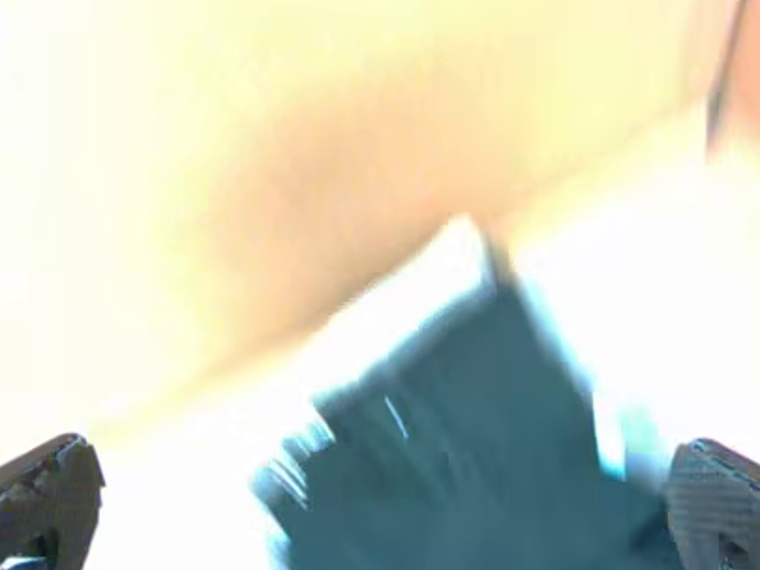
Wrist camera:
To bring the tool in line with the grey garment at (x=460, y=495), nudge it right.
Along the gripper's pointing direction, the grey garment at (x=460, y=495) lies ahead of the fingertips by 205 mm.
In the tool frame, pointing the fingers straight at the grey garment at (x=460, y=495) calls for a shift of 46 mm to the right and 224 mm down.
